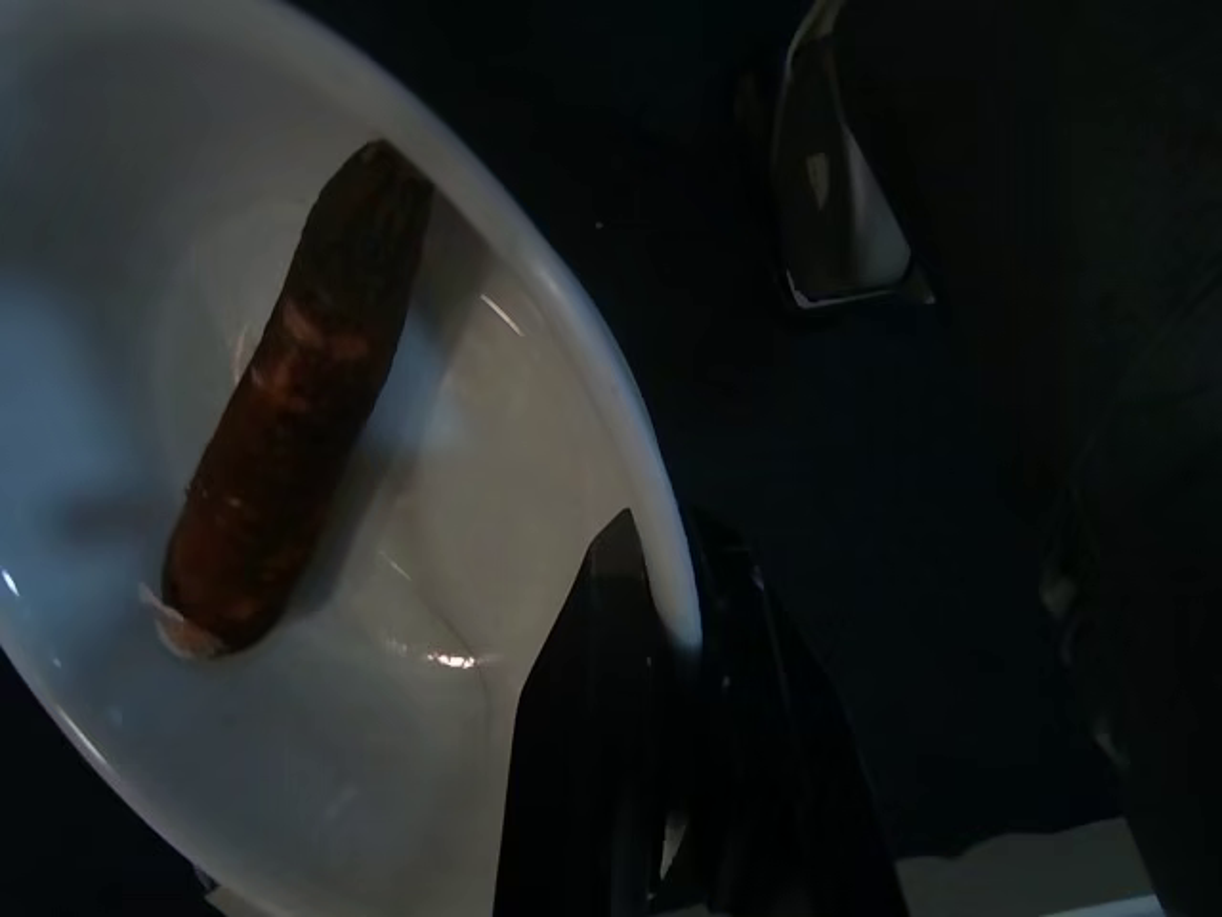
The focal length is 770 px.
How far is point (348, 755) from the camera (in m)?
0.148
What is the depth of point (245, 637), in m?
0.150
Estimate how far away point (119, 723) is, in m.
0.148
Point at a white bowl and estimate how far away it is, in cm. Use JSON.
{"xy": [325, 765], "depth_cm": 14.8}
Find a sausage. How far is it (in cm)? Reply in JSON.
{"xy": [249, 530], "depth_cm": 13.3}
